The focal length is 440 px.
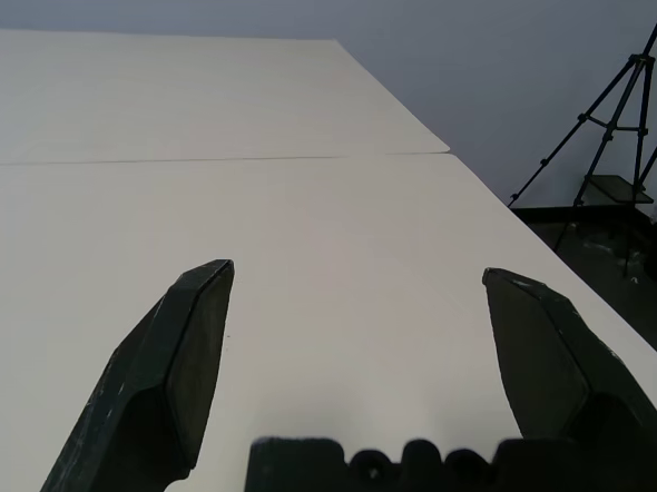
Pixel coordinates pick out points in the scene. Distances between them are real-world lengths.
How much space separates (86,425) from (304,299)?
7.39 inches

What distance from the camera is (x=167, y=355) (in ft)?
0.27

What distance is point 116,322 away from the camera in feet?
0.76

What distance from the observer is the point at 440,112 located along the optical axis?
4.113 feet

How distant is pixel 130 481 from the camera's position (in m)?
0.07

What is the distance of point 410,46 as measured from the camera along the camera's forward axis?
43.81 inches

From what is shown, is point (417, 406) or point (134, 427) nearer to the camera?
point (134, 427)

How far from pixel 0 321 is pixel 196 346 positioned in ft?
0.64

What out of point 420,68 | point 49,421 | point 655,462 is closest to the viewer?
point 655,462

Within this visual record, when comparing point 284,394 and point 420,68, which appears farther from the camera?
point 420,68

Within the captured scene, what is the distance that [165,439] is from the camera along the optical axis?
8.1 centimetres

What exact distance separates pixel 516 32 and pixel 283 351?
4.122ft

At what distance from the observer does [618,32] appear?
4.131 ft

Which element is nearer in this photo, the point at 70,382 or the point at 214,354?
the point at 214,354

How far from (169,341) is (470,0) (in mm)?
1250

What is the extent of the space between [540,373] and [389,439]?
0.11 meters

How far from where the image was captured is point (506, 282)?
0.368 ft

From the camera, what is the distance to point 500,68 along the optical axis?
1222 mm

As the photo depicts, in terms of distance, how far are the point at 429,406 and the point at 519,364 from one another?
11.1cm

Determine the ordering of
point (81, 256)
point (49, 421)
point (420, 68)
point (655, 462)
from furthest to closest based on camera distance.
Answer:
point (420, 68), point (81, 256), point (49, 421), point (655, 462)

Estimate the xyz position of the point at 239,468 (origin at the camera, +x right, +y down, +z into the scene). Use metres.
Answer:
(-0.036, 0.090, 0.175)

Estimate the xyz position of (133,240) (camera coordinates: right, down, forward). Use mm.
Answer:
(-129, -3, 288)

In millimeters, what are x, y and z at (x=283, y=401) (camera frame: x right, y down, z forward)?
(-21, 72, 201)
